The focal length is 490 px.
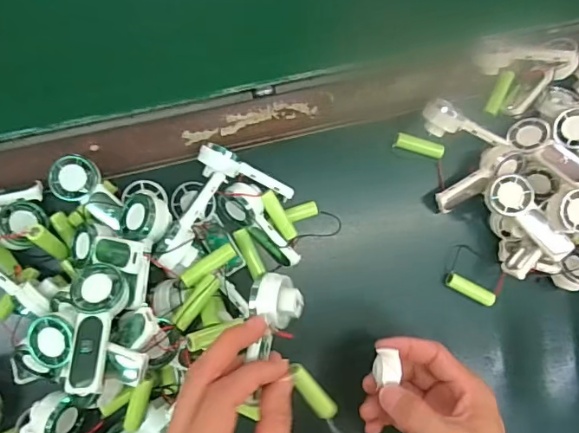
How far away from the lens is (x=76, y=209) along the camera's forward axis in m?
0.44

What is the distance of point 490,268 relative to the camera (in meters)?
0.51

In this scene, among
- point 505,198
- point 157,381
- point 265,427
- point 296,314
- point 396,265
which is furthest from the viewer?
point 396,265

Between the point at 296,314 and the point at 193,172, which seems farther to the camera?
the point at 193,172

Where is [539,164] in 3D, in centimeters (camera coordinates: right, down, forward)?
(24.8, -5.1, 48.6)

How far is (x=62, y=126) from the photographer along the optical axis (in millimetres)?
467

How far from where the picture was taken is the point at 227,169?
0.45 metres

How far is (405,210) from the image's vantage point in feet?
1.66

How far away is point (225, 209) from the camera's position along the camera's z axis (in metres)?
0.46

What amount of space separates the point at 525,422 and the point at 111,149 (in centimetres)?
49.9

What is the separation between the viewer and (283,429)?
0.32 m

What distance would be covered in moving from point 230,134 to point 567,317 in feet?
1.32

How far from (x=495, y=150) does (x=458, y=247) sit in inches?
4.04

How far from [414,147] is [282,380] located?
273mm

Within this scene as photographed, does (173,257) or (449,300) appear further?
(449,300)

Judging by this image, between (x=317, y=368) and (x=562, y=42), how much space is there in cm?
41.2

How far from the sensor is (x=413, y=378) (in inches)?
16.86

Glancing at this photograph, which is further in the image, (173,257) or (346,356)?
(346,356)

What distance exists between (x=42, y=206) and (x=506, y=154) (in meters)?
0.44

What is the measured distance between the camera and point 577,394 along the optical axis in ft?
1.71

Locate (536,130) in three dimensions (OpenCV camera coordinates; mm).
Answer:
(248, -86, 491)

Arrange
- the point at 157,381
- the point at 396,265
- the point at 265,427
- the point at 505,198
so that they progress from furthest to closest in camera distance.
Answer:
the point at 396,265 → the point at 505,198 → the point at 157,381 → the point at 265,427

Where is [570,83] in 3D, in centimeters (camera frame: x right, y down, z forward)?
(29.7, -14.0, 51.7)
